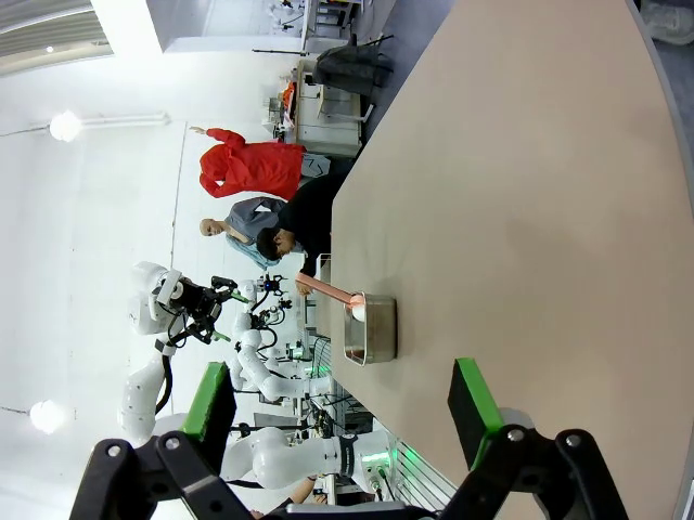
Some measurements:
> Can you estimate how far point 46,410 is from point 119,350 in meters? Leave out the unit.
1.45
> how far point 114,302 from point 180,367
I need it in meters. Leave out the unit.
1.17
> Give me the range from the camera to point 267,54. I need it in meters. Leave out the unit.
3.64
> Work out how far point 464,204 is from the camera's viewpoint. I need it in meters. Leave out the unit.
0.43
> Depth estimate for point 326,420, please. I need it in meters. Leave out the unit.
2.11
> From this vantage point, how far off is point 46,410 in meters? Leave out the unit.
3.78
